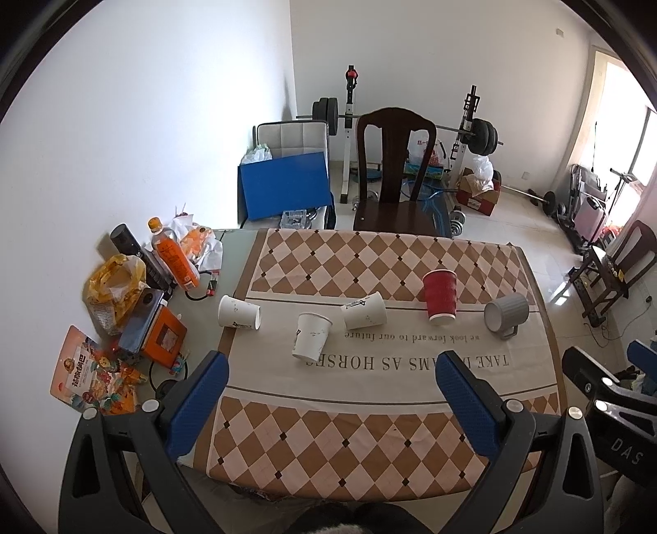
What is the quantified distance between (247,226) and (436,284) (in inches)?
39.61

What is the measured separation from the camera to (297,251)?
720 millimetres

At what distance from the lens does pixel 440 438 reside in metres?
0.404

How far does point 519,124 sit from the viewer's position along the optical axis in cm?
166.0

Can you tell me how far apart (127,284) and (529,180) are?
3.495 m

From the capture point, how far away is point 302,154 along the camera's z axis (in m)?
1.188

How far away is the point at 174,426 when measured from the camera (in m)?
0.063

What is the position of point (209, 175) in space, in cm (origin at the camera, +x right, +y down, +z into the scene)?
(-48.2, -41.1, 86.4)

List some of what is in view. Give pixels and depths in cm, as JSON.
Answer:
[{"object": "blue board", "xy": [285, 189], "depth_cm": 121.9}, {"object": "orange box", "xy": [162, 336], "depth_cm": 47.1}, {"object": "checkered tablecloth", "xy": [349, 435], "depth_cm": 42.5}, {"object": "orange bottle", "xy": [172, 254], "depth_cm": 52.7}, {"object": "dark wooden chair", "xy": [396, 173], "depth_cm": 128.5}, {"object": "red ribbed paper cup", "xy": [440, 294], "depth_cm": 54.0}]

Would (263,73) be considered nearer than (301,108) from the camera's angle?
Yes

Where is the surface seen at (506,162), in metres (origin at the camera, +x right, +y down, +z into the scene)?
(1.940, -1.275, 2.057)

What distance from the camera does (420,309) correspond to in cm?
59.5

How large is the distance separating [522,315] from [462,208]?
188.7cm

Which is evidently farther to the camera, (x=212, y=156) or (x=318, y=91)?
(x=318, y=91)

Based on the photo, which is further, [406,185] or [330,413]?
[406,185]

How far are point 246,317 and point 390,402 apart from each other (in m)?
0.359

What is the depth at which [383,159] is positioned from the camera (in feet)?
4.102

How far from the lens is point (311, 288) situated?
64.1 cm
